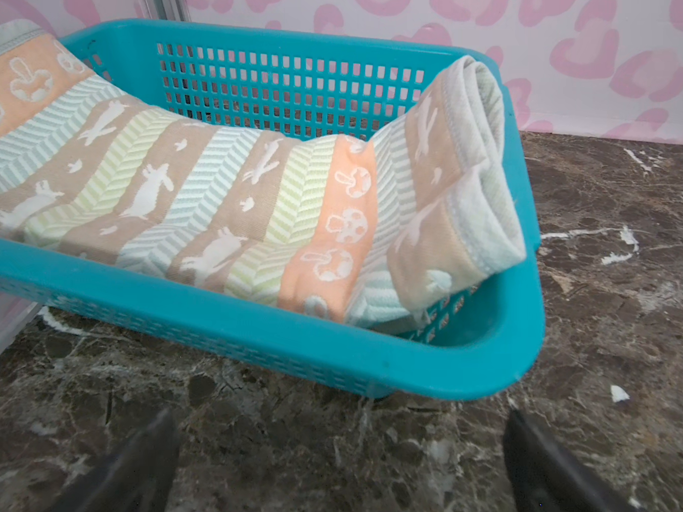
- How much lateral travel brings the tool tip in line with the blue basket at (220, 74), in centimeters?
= left: 10.4
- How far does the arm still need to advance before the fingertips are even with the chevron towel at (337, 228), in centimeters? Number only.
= 12.1
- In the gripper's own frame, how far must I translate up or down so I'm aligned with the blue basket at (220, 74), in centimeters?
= up: 7.0
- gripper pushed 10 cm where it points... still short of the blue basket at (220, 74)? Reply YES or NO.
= YES
